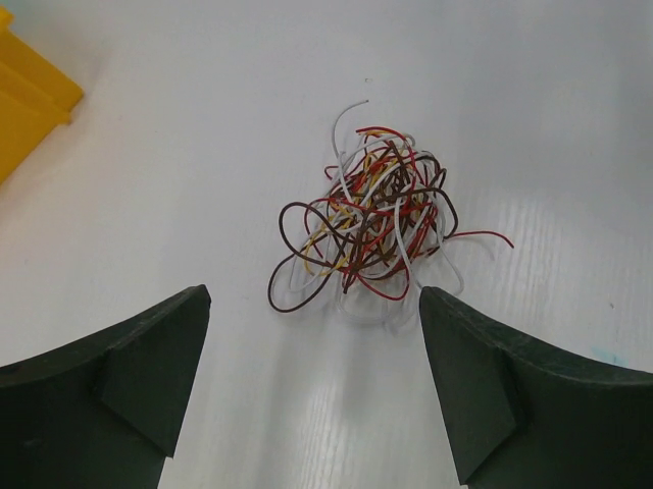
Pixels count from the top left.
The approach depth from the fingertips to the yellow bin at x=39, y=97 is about 0.170 metres.
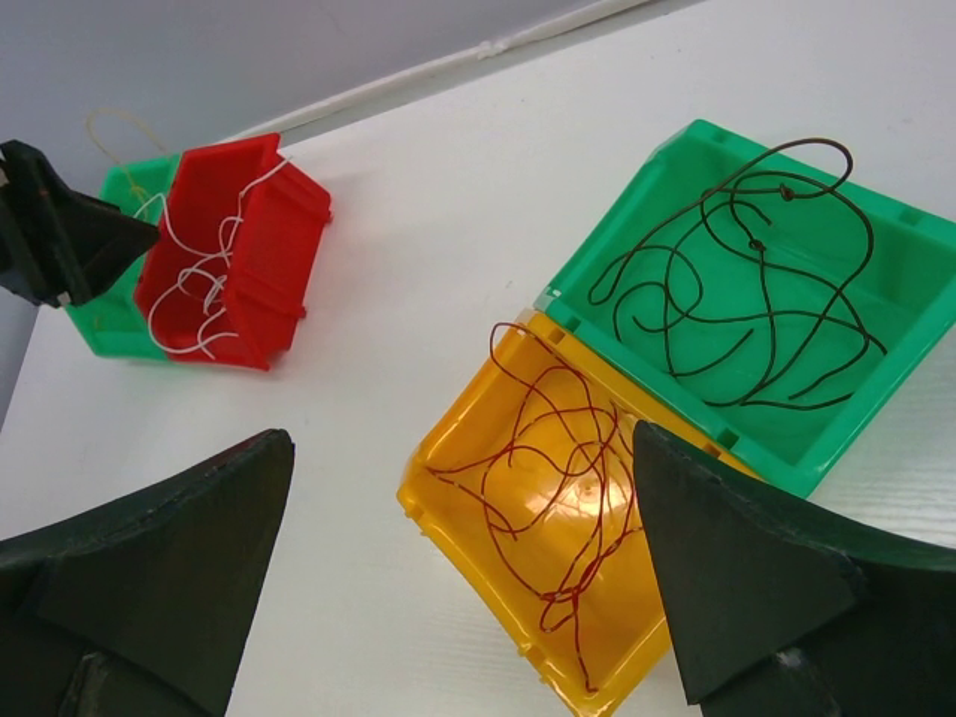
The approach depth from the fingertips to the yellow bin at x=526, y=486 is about 0.086 metres.
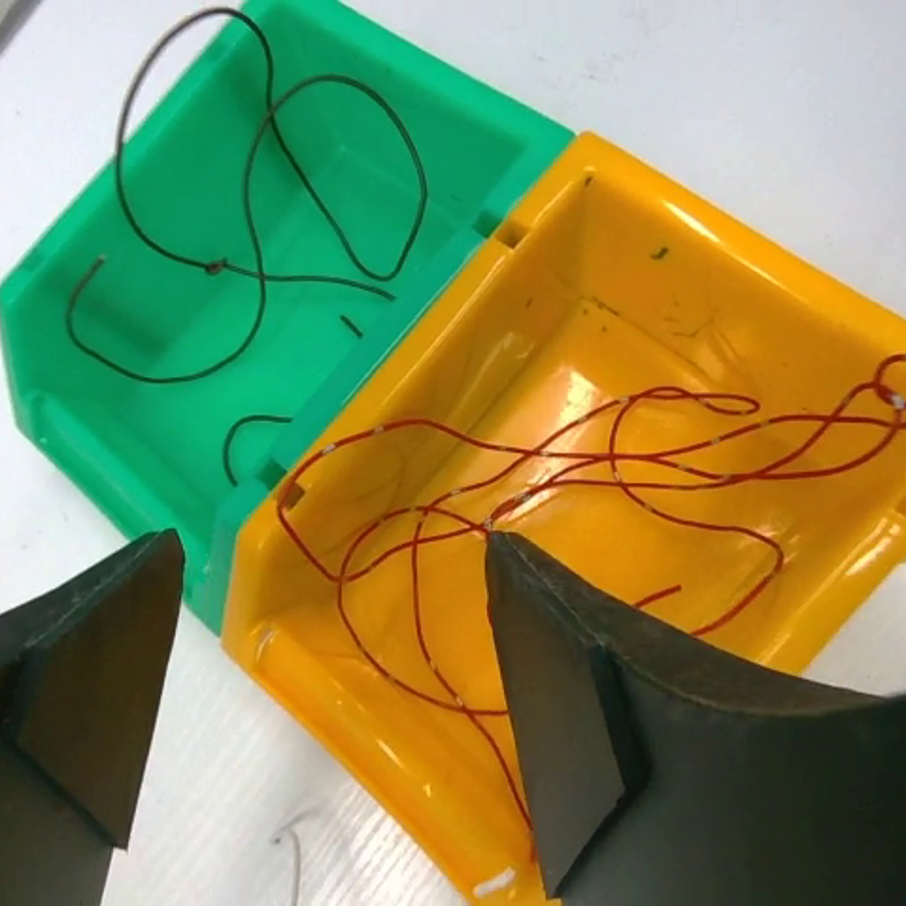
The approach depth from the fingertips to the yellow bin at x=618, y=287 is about 0.104 metres.
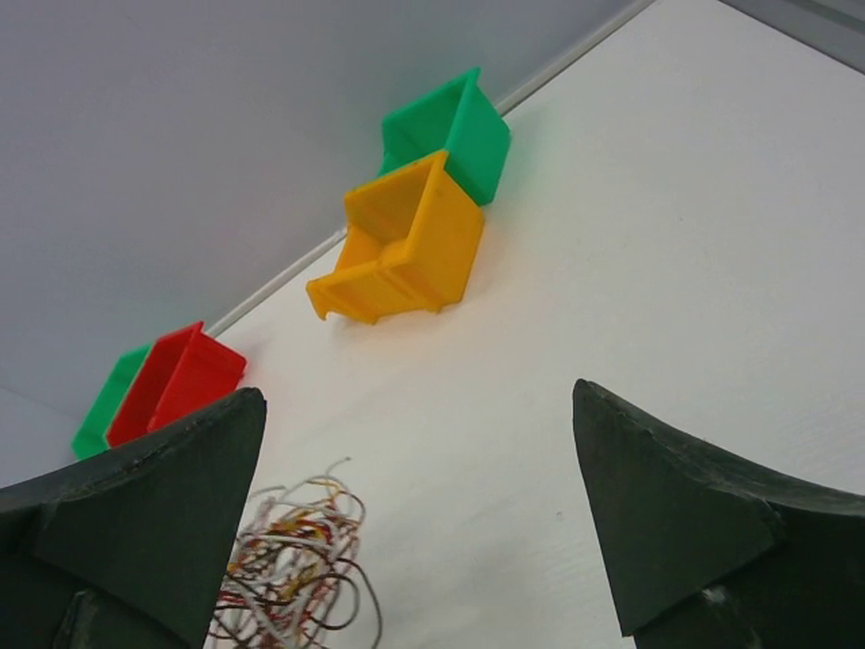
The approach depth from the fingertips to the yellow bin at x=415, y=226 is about 0.259 metres.
